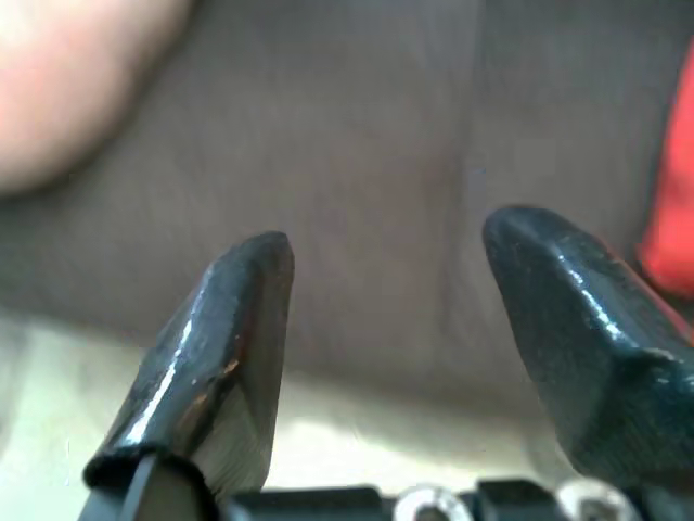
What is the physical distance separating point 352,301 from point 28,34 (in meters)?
0.32

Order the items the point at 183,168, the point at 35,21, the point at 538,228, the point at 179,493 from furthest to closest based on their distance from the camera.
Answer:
the point at 183,168 > the point at 35,21 > the point at 538,228 > the point at 179,493

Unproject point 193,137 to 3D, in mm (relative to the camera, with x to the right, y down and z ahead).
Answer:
(-151, -114, 425)

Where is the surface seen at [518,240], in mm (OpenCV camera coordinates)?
(32, -3, 82)

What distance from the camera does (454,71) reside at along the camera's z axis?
0.47m

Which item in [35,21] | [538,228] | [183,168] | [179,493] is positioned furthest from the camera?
[183,168]

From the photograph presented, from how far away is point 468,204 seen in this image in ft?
1.29

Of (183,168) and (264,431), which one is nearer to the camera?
(264,431)

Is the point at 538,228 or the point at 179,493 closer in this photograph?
the point at 179,493

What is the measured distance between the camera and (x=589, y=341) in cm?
6.2

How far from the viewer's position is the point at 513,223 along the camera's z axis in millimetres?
85

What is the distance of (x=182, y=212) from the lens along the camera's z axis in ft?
1.30

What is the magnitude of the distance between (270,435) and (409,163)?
35.7 centimetres

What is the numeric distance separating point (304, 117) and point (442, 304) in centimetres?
22.0

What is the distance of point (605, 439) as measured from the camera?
0.06m

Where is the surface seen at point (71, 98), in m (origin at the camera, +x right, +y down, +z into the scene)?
(-0.225, -0.127, 0.353)

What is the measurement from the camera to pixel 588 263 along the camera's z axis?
0.07m

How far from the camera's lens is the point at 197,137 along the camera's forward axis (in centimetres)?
42.4

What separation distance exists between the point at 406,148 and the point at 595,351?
1.207ft

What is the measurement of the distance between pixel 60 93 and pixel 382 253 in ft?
0.95

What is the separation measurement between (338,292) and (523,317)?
0.976ft

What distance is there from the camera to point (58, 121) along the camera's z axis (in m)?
0.35

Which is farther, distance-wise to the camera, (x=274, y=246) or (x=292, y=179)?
(x=292, y=179)
